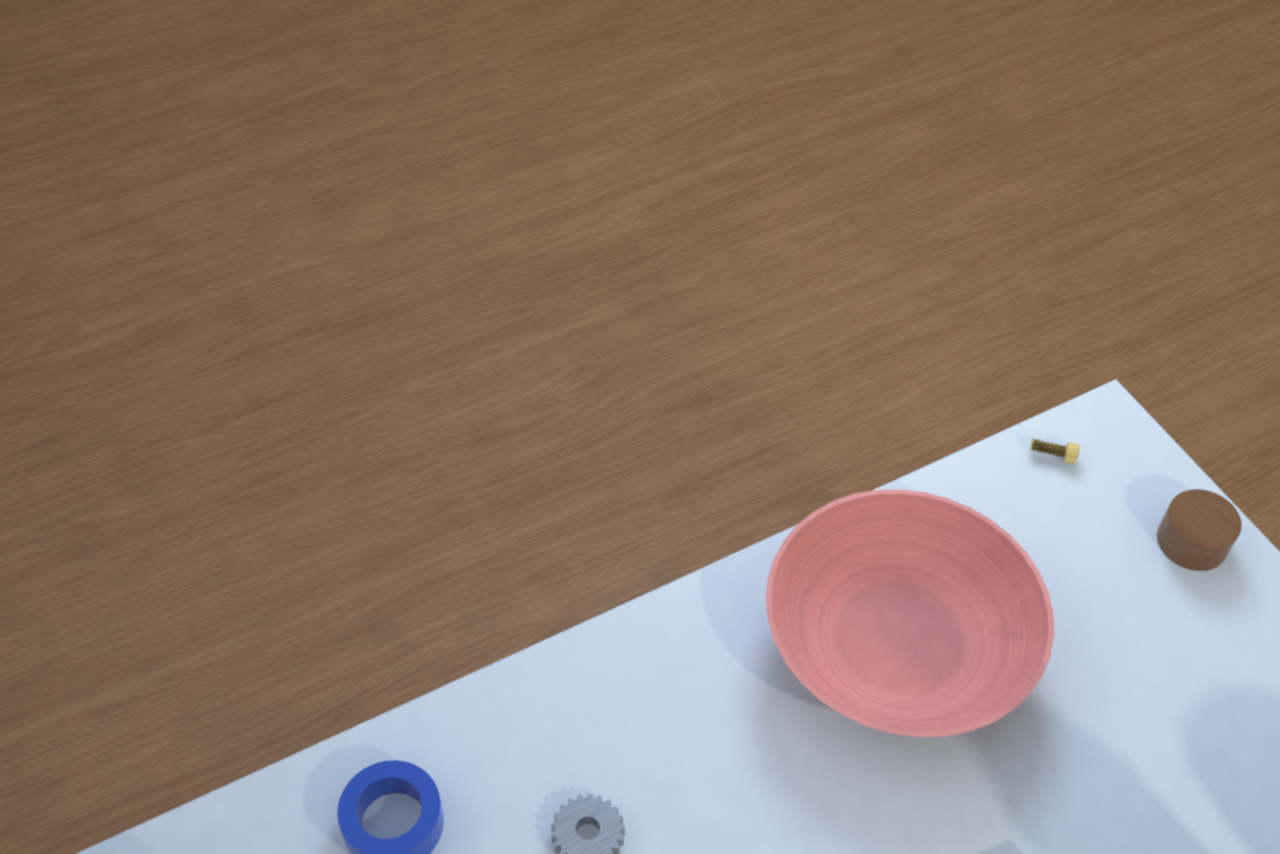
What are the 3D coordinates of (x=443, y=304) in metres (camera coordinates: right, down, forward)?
(-0.235, -0.146, 1.788)

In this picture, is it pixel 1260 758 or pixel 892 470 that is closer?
pixel 1260 758

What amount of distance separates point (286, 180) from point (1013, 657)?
137.4cm

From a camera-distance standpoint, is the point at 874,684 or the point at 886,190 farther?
the point at 886,190

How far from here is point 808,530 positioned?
820 millimetres

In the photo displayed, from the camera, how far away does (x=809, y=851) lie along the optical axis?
741 millimetres

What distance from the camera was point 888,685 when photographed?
2.605 feet

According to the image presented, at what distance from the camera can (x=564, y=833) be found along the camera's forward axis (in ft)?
2.413

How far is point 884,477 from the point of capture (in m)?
1.639

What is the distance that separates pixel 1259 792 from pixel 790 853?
0.244 m

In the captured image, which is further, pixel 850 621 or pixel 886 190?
pixel 886 190

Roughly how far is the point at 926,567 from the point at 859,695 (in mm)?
91

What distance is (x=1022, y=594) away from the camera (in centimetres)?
80.4

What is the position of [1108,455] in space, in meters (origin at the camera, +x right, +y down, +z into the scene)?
(0.280, 0.017, 0.896)

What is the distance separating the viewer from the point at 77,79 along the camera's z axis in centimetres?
203.5

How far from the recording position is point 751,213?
6.204ft

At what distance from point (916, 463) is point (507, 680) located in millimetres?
938

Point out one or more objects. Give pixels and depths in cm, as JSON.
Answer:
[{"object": "gear", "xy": [583, 816], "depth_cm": 74.1}]
